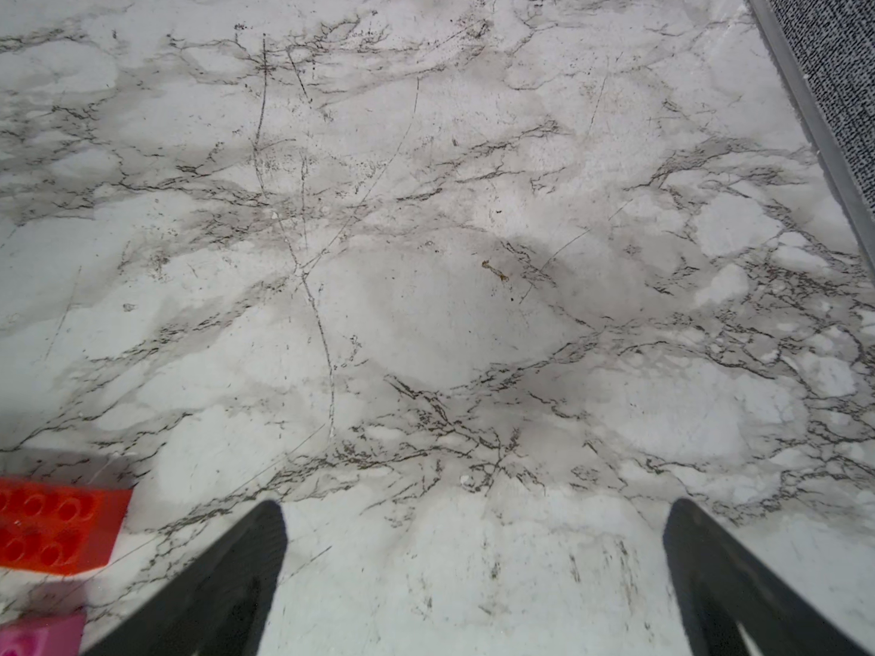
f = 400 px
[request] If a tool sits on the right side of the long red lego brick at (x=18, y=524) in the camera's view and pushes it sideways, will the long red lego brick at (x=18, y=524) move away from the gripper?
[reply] yes
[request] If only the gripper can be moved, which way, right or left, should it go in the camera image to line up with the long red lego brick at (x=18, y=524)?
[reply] left
